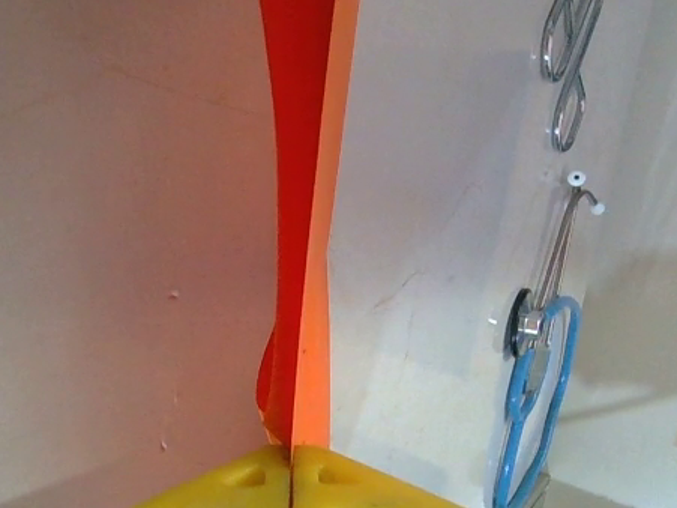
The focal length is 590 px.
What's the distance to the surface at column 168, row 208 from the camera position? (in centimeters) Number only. 11.9
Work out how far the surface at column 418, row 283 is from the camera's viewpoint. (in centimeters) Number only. 24.1
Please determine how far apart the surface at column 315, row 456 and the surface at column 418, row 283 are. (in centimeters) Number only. 16.0
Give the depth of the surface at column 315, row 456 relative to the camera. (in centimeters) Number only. 8.6
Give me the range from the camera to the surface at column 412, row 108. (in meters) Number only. 0.204
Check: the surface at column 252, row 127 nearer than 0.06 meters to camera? no
